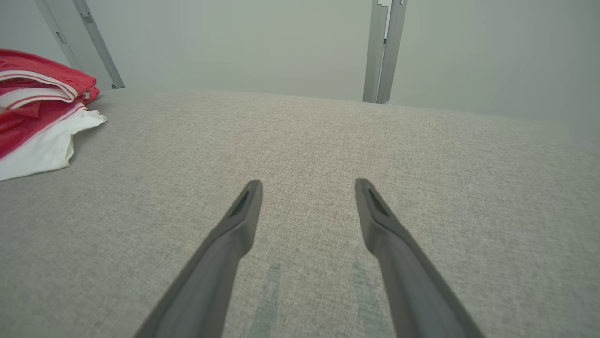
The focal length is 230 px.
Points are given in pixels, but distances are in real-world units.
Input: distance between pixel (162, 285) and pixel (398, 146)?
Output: 21.7 centimeters
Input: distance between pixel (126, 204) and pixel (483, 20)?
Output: 67.3 centimeters
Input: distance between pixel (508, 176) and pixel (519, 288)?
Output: 10.1 centimeters
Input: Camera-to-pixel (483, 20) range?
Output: 45.4 centimeters
